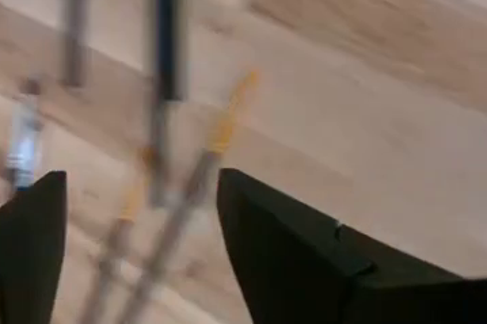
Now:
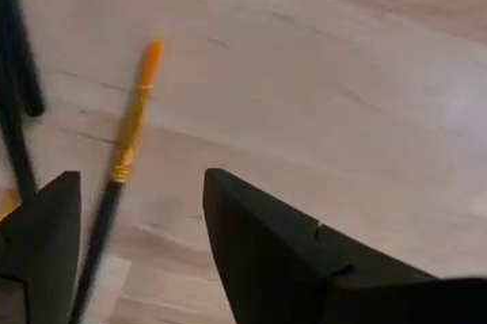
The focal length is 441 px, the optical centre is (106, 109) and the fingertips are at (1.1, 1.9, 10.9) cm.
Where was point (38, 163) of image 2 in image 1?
[169, 132]
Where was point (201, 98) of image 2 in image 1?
[274, 112]
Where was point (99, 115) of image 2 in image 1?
[209, 111]
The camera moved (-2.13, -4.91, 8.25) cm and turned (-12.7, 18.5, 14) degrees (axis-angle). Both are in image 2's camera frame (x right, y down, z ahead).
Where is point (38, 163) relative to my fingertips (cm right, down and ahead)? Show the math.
Same point in image 1: (169, 132)
Lens distortion: small
Without the rotation = (169, 132) rotated by (12.7, -18.5, -14) degrees = (18, 35)
Parallax in y = 35 - 163 = -128 px
Pixels from centre = 35 - 109 = -74 px
Depth = (focal length * move down - pixels from centre * move ahead) / parallax = (441 * (-4.91) - (-74) * 8.25) / (-128) = (-2165.31 - (-610.5)) / (-128) = -1554.81 / (-128) = 12.1 cm
Right of the camera = (x - centre x) * depth / focal length = (38 - 106) * 12.1 / 441 = -1.9 cm
Down from the camera = (y - centre y) * depth / focal length = (163 - 109) * 12.1 / 441 = 1.5 cm
From the fingertips = (right, down, depth) - fingertips = (-1.9, 1.5, 12.1) - (1.1, 1.9, 10.9) = (-3.0, -0.4, 1.2) cm
If I closed now, would that point be between the fingertips? maybe
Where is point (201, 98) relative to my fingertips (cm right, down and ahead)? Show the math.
Same point in image 1: (274, 112)
Lens distortion: small
Without the rotation = (274, 112) rotated by (12.7, -18.5, -14) degrees = (112, -7)
Parallax in y = -7 - 98 = -105 px
Pixels from centre = -7 - 109 = -116 px
Depth = (focal length * move down - pixels from centre * move ahead) / parallax = (441 * (-4.91) - (-116) * 8.25) / (-105) = (-2165.31 - (-957)) / (-105) = -1208.31 / (-105) = 11.5 cm
Right of the camera = (x - centre x) * depth / focal length = (201 - 106) * 11.5 / 441 = 2.5 cm
Down from the camera = (y - centre y) * depth / focal length = (98 - 109) * 11.5 / 441 = -0.3 cm
From the fingertips = (right, down, depth) - fingertips = (2.5, -0.3, 11.5) - (1.1, 1.9, 10.9) = (1.4, -2.2, 0.6) cm
If I closed now, would that point be between the fingertips? no
